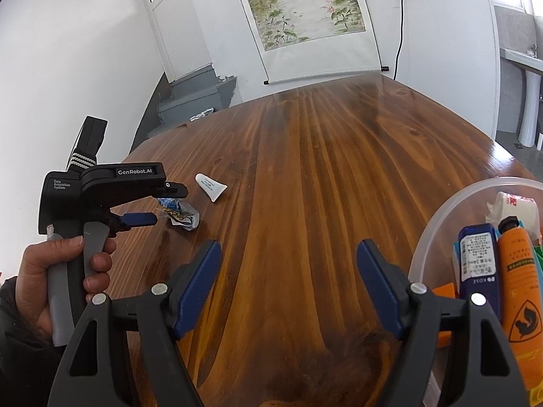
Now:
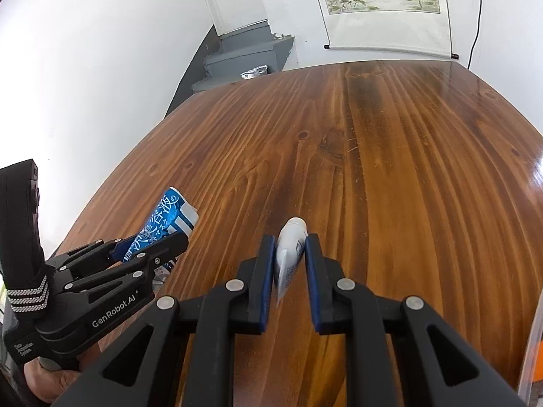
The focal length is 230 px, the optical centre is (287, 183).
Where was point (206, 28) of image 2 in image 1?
[158, 76]
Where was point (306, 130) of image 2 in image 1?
[221, 156]
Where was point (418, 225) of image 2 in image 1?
[293, 209]
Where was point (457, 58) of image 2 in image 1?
[387, 69]
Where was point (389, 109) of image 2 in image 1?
[293, 126]
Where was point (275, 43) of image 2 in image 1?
[220, 85]
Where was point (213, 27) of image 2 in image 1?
[164, 74]
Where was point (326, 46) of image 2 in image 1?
[266, 82]
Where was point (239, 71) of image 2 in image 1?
[189, 116]
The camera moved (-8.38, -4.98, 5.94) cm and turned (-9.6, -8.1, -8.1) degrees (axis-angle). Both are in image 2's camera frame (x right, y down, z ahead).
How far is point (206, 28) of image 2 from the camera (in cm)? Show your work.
Same point in image 1: (158, 76)
Lens distortion: too large to triangulate
Depth ≈ 168.2 cm
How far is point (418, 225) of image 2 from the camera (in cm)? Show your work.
Same point in image 1: (293, 209)
Lens distortion: too large to triangulate
Depth ≈ 19.0 cm
